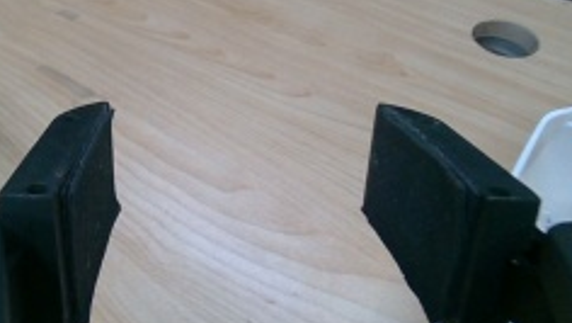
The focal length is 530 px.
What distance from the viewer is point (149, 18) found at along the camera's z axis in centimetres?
44.1

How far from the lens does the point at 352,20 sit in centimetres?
45.4

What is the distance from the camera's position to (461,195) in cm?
8.0

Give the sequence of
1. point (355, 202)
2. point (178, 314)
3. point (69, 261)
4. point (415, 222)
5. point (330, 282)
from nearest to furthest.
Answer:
point (69, 261)
point (415, 222)
point (178, 314)
point (330, 282)
point (355, 202)

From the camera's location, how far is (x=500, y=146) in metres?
0.372

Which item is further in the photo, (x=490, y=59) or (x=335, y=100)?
(x=490, y=59)

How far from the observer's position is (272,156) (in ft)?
1.150

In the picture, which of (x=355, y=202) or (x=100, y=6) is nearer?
(x=355, y=202)

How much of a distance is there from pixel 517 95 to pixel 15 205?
397mm

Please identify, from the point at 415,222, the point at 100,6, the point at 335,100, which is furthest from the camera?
the point at 100,6

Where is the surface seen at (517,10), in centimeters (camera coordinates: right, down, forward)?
(19.3, -12.8, 47.6)

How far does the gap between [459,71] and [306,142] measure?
14.0 centimetres

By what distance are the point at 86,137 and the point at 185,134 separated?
27.6 centimetres

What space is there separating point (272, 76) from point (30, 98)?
185mm

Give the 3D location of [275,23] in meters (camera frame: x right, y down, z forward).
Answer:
(-0.010, -0.118, 0.446)

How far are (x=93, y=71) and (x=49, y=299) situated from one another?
0.353 m

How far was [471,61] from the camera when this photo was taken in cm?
42.7

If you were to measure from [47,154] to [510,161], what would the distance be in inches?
13.25

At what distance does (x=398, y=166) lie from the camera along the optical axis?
0.324ft

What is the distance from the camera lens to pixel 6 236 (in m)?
0.068

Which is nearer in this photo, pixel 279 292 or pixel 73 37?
pixel 279 292

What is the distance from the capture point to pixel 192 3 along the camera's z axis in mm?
458

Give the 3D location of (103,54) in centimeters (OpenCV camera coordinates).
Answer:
(-14.9, -8.7, 40.7)
